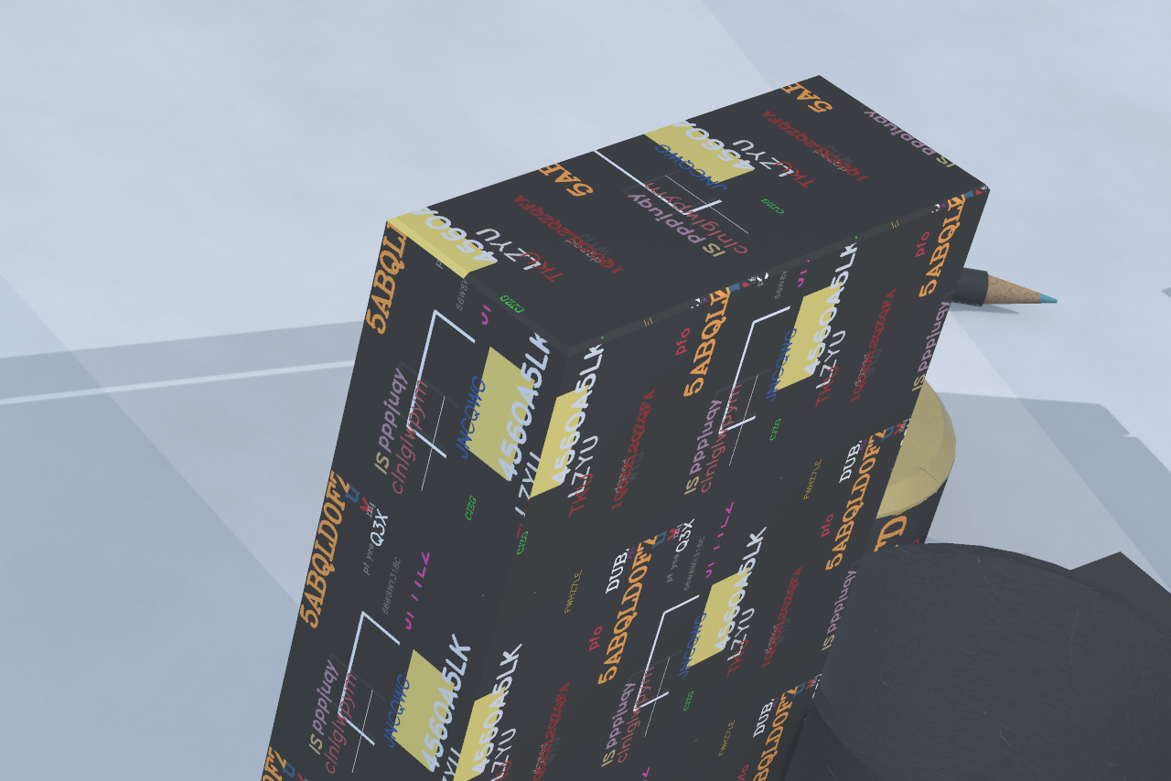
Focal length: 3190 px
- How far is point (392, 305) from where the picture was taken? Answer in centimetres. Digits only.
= 45.1
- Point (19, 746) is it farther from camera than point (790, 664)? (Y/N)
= Y
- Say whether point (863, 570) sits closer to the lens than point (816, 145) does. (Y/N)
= N
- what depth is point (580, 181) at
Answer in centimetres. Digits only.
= 46.6
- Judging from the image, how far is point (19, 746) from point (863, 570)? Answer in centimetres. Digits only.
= 17.0
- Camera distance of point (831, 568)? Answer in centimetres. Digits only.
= 52.8
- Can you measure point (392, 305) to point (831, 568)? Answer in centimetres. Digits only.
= 11.0
